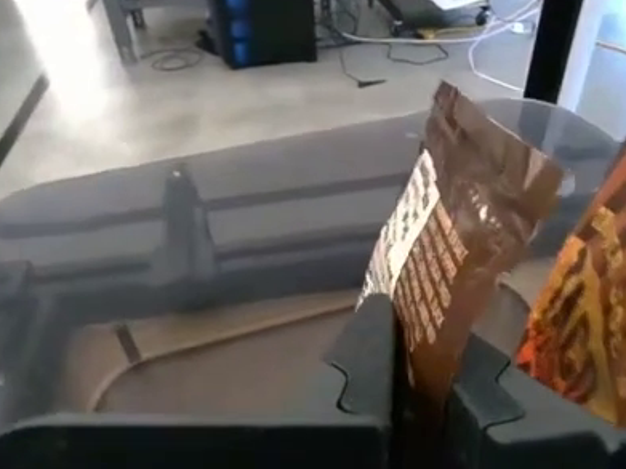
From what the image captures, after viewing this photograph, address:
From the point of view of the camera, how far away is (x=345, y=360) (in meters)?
0.075

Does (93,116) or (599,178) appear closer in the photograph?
(599,178)

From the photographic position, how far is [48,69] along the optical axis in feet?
8.812

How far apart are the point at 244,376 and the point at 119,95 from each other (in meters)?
2.471

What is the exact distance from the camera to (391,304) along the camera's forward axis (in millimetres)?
100

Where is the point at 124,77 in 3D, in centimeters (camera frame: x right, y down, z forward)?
(-91.3, -76.2, 254.6)

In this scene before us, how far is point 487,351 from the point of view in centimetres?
7.6

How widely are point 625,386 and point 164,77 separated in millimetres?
2651

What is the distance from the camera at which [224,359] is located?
202mm

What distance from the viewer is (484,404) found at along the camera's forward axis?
6.2cm

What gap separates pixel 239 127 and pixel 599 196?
2055mm

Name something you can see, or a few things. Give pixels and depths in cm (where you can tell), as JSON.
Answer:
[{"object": "dark tray", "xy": [220, 242]}, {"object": "brown spice packet", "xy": [450, 226], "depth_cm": 8.1}]

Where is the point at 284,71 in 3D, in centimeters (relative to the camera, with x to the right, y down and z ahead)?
(-13.5, -78.5, 249.5)

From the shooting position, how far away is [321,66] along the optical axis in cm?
250.2

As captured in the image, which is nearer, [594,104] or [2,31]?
[594,104]

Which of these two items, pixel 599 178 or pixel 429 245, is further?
pixel 599 178

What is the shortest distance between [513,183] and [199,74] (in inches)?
103.63

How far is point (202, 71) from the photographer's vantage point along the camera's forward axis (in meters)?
2.554
